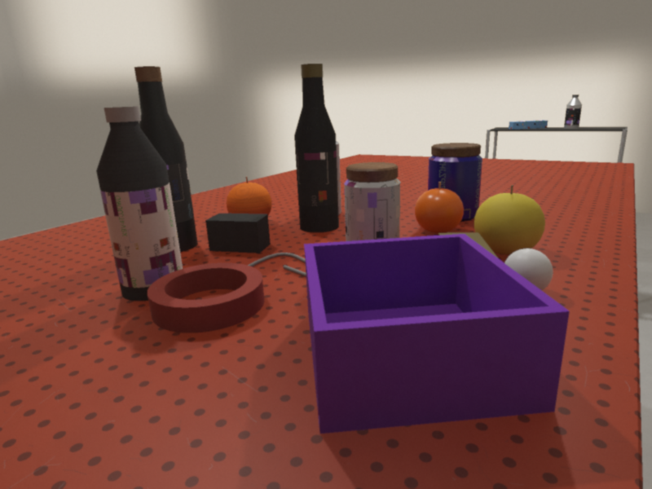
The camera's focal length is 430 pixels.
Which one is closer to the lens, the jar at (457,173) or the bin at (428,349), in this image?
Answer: bin
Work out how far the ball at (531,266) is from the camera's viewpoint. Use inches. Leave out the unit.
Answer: 15.4
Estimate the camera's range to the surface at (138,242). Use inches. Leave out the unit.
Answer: 16.4
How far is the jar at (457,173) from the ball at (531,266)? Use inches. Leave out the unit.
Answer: 10.7
